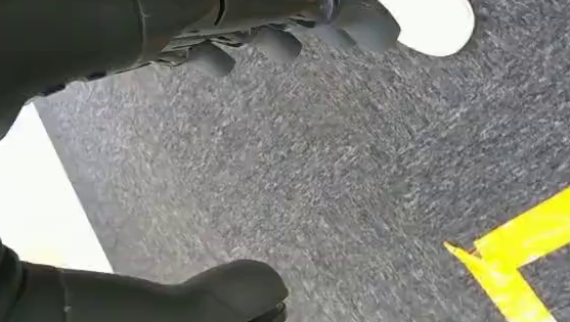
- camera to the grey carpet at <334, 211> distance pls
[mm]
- 817 millimeters
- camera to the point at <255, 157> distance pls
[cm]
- 91.9 centimeters
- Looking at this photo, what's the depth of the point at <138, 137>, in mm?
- 1183 millimeters
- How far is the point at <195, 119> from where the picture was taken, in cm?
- 101.4 centimeters
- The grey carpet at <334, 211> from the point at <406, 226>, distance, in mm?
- 143 millimeters
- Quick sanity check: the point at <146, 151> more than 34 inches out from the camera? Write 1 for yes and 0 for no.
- 1
